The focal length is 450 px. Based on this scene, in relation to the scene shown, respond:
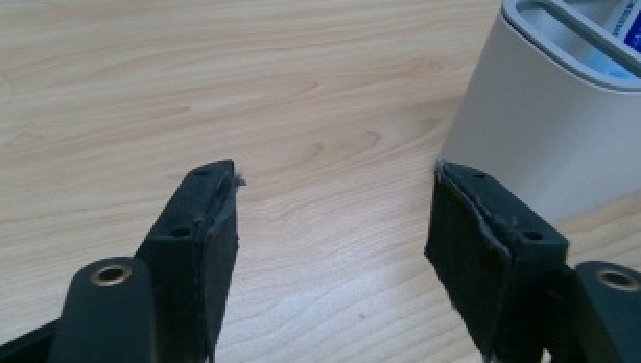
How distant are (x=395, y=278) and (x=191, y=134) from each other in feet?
0.507

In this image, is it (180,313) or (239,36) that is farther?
(239,36)

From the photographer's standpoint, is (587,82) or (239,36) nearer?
(587,82)

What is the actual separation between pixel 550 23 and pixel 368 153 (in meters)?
0.124

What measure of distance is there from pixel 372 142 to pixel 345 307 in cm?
12.1

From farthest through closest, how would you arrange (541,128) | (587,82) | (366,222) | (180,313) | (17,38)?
(17,38)
(366,222)
(541,128)
(587,82)
(180,313)

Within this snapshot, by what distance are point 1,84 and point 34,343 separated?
0.307m

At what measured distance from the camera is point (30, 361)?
0.060m

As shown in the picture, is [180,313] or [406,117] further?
[406,117]

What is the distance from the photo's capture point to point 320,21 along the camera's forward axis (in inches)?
15.68

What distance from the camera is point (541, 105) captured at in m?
0.205

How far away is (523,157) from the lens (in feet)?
0.737

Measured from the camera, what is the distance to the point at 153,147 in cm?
27.7

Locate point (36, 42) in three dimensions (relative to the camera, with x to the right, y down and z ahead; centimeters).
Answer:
(-21.6, -10.5, 32.6)

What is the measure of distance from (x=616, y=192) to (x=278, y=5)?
0.989 feet

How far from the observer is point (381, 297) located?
23.4cm

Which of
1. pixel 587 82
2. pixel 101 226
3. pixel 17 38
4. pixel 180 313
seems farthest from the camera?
pixel 17 38

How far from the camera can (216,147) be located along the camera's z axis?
11.20 inches

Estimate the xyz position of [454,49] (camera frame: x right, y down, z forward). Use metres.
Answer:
(0.115, -0.115, 0.398)

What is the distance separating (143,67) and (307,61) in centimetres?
12.6

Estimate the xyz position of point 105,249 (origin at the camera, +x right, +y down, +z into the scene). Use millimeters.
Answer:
(-111, 35, 228)

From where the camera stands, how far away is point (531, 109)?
0.210 m

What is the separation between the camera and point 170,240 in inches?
2.79
